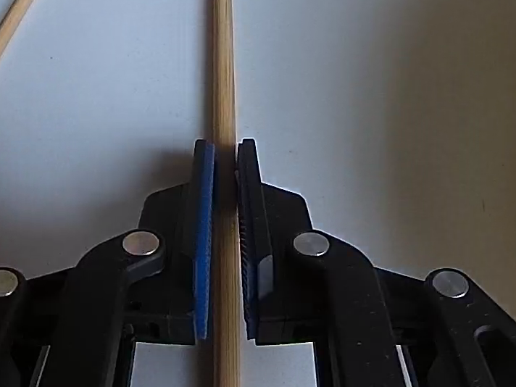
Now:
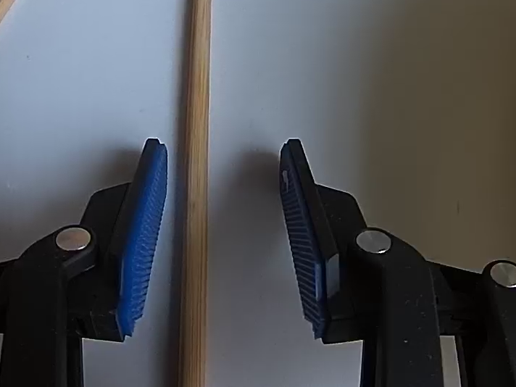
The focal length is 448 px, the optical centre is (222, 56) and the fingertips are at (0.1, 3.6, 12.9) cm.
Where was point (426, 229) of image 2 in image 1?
[450, 231]
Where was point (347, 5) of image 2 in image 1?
[366, 3]
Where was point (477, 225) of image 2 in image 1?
[498, 225]
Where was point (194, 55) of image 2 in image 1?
[218, 53]
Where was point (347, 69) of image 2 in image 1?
[367, 70]
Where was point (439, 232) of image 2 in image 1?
[461, 234]
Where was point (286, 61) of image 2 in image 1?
[307, 60]
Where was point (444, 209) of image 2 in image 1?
[466, 210]
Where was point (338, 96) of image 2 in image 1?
[359, 97]
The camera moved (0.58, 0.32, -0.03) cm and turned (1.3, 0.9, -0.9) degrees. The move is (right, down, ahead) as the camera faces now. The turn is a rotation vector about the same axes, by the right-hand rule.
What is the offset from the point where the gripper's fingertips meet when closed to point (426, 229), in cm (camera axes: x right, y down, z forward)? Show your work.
Match in image 1: (450, 231)
Lens distortion: too large to triangulate
Depth by eye ≈ 11.4 cm
Right of the camera ≈ 6.0 cm
Down from the camera ≈ 5.1 cm
From the fingertips = (right, down, depth) − fingertips = (6.0, 5.1, 11.4) − (0.1, 3.6, 12.9) = (5.9, 1.5, -1.5) cm
If I closed now, would that point be between the fingertips? no
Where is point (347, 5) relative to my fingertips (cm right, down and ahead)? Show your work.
Match in image 1: (366, 3)
Lens distortion: too large to triangulate
Depth by eye ≈ 16.7 cm
Right of the camera ≈ 4.8 cm
Down from the camera ≈ -2.0 cm
From the fingertips = (right, down, depth) − fingertips = (4.8, -2.0, 16.7) − (0.1, 3.6, 12.9) = (4.7, -5.6, 3.8) cm
If I closed now, would that point be between the fingertips? no
